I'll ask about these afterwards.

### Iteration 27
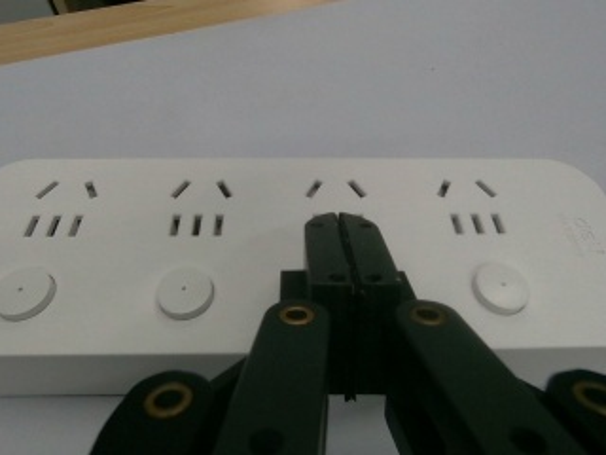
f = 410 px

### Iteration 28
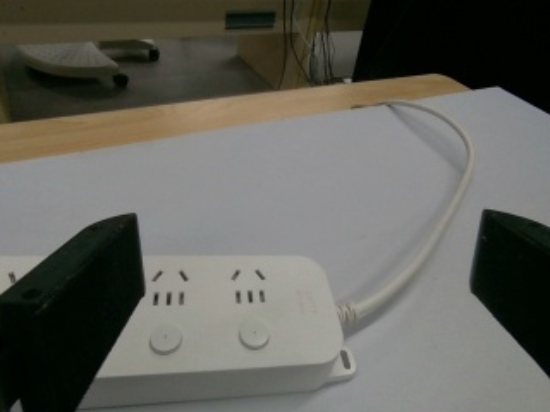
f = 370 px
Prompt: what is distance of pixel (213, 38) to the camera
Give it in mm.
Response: 2280

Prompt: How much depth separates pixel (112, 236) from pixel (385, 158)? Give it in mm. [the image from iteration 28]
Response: 297

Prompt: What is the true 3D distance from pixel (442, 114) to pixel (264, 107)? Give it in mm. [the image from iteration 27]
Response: 89

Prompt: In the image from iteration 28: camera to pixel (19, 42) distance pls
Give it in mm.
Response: 1132

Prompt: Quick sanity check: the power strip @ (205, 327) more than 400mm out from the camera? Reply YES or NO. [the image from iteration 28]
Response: NO.

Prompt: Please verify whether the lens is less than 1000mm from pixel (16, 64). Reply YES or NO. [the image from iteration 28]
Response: NO.

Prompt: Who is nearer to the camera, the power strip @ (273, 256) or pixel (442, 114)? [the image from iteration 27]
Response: power strip @ (273, 256)

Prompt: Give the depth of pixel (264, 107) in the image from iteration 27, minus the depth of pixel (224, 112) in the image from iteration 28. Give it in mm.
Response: -234

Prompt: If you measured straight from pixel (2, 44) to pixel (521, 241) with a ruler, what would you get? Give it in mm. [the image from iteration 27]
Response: 333

